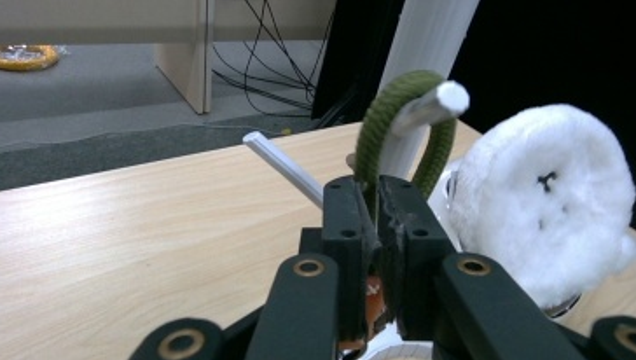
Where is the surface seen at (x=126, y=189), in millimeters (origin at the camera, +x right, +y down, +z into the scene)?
(-163, 8, 331)

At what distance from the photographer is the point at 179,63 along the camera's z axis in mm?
1657

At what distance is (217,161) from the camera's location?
389 mm

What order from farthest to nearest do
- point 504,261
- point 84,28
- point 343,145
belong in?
point 84,28, point 343,145, point 504,261

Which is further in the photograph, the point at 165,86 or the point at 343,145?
the point at 165,86

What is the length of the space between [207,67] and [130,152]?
446mm

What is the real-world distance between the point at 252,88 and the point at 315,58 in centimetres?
33.7

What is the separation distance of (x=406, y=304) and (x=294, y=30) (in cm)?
169.5

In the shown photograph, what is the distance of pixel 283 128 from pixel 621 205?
58.39 inches

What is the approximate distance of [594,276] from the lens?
242 millimetres

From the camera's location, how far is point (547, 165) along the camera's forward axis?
23.2 cm

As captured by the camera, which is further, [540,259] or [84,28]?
[84,28]

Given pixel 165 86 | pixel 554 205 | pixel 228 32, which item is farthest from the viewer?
pixel 165 86

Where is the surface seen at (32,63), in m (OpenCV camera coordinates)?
(-1.174, -0.479, 1.612)

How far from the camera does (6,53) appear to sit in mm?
1628

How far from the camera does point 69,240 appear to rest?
28.1 cm

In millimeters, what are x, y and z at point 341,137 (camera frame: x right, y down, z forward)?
(31, -54, 482)

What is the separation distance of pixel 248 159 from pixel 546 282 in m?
0.288

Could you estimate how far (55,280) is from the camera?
0.254m

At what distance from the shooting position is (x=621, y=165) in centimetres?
25.2

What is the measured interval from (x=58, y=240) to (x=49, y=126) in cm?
133.7

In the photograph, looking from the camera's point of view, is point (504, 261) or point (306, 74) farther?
point (306, 74)

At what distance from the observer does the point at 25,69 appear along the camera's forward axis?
1608 millimetres
